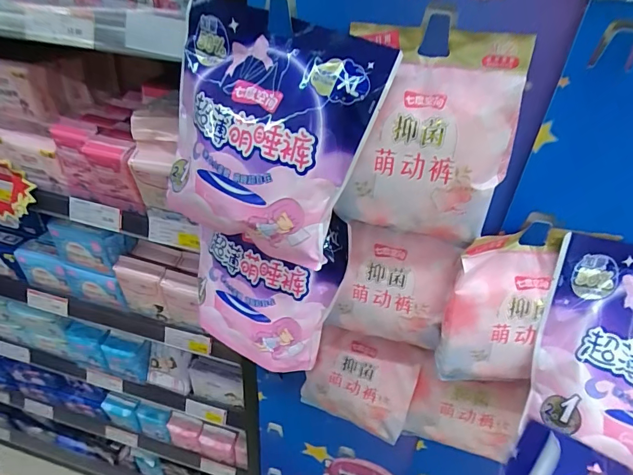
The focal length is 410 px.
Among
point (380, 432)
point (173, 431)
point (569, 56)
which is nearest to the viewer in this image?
point (569, 56)

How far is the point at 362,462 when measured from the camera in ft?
2.584

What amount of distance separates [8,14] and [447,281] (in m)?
0.602

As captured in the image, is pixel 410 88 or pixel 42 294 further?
pixel 42 294

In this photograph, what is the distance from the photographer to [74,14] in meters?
0.472

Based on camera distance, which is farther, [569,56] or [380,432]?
[380,432]

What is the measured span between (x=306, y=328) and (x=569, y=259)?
306 mm

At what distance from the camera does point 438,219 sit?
0.403m

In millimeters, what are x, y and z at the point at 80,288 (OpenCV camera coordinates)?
(-458, 98, 791)

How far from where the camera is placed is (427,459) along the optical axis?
708 mm

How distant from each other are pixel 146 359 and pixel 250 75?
720 millimetres

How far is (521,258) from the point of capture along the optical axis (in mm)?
438

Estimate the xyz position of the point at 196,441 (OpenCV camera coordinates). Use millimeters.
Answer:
(-296, 503, 1003)

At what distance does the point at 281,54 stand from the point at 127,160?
29.3 cm

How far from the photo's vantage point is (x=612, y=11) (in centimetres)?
30.9

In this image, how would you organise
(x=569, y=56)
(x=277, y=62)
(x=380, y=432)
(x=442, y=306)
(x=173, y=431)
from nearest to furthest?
(x=569, y=56), (x=277, y=62), (x=442, y=306), (x=380, y=432), (x=173, y=431)

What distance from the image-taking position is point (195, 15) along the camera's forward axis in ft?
1.546

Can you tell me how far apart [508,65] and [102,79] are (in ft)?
2.584

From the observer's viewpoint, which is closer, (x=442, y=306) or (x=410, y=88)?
(x=410, y=88)

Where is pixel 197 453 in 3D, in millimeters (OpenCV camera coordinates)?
(-304, 553, 1044)

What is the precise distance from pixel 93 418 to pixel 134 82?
890mm

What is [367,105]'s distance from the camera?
0.371m

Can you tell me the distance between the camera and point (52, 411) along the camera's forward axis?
1139mm
